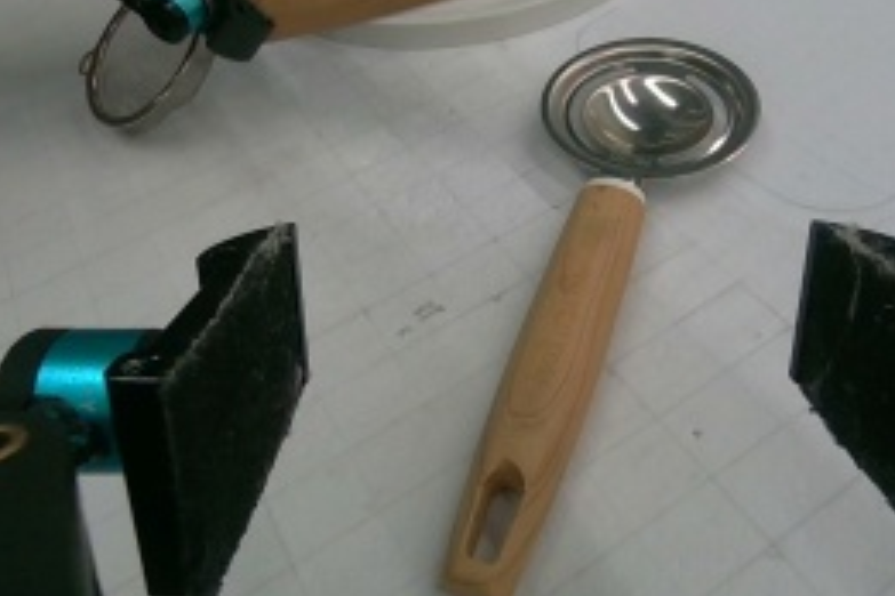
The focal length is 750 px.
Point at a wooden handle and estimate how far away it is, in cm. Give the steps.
Location: (557, 361)
Opposite edges: (506, 377), (586, 406)
Apparent span = √((586 - 506)² + (406 - 377)²) = 85 px
Real span ≈ 2.1 cm
Distance from the camera = focal length · real span / apparent span = 750 · 2.1 / 85 = 18.5 cm
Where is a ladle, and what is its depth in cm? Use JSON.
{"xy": [653, 104], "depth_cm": 25.3}
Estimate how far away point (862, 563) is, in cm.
15.8
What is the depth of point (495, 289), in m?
0.22
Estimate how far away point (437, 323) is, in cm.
21.7
